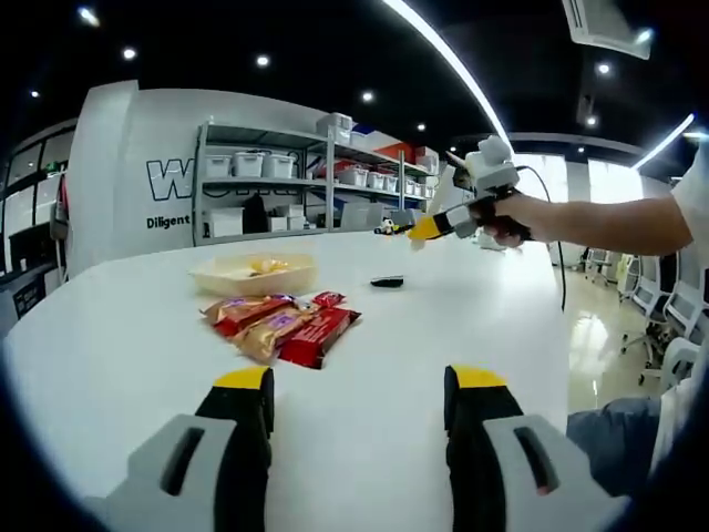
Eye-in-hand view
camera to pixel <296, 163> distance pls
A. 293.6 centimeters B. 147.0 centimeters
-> A
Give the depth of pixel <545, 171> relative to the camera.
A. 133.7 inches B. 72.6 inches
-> A
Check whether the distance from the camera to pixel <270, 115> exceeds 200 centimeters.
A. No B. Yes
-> B
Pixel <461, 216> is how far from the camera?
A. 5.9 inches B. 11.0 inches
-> B
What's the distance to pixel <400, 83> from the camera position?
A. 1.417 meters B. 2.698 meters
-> B
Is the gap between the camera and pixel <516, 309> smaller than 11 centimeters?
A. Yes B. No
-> B
